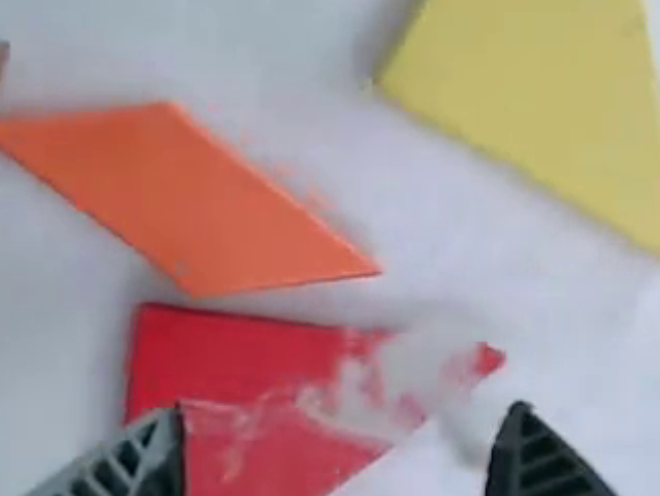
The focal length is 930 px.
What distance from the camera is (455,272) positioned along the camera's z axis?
0.592 ft

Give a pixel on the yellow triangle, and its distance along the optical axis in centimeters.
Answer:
(547, 50), 17.2 centimeters

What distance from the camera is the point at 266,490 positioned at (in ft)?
0.56

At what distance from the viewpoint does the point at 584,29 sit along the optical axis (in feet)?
0.57

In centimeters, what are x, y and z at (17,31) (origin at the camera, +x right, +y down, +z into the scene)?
(-5.7, -3.9, 16.6)

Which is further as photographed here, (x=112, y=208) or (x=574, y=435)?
(x=574, y=435)

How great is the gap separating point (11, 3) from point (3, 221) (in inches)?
1.56

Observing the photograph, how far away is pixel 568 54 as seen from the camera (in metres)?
0.17

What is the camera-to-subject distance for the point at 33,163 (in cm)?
16.1

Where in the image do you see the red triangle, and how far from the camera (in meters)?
(233, 398), 0.170 meters

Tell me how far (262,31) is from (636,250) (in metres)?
0.08

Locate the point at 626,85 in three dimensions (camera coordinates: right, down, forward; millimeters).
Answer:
(53, -29, 174)

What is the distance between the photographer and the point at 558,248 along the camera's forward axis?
0.18m

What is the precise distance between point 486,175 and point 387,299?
0.097 feet

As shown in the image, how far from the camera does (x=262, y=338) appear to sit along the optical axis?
0.558 feet

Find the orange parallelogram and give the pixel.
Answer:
[179,202]

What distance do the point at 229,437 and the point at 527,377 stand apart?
0.195ft

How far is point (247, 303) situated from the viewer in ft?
0.57
